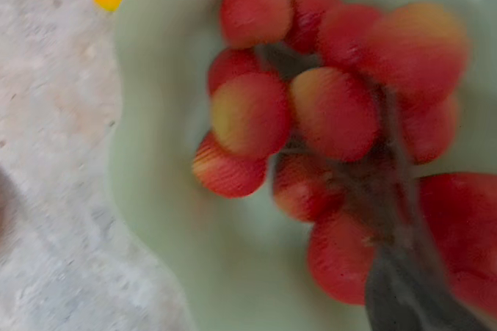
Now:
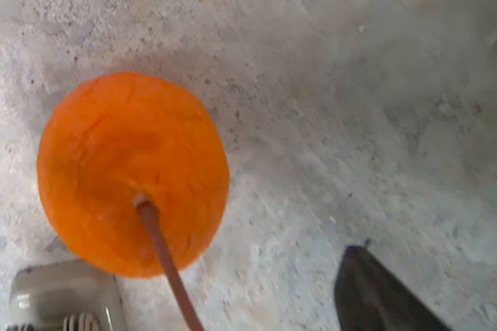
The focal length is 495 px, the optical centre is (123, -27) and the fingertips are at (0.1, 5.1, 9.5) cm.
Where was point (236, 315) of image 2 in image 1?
out of view
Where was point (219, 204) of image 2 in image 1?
out of view
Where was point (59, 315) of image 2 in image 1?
out of view
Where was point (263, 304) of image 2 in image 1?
[20, 330]
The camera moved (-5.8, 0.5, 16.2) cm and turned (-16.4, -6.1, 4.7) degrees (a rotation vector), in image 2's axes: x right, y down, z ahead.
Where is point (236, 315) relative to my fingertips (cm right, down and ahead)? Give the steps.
Match in image 1: out of view, so can't triangulate
Depth ≈ 15.4 cm
Right of the camera ≈ 3.5 cm
Down from the camera ≈ 9.9 cm
From the fingertips = (right, down, depth) - fingertips = (3.5, 9.9, 15.4) - (0.1, 5.1, 9.5) = (3.4, 4.8, 5.9) cm
If I closed now, would that point be between the fingertips? no
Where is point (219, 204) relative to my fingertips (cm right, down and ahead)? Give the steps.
Match in image 1: out of view, so can't triangulate
Depth ≈ 12.6 cm
Right of the camera ≈ 2.5 cm
Down from the camera ≈ 5.5 cm
From the fingertips = (right, down, depth) - fingertips = (2.5, 5.5, 12.6) - (0.1, 5.1, 9.5) = (2.4, 0.4, 3.1) cm
If I closed now, would that point be between the fingertips? no
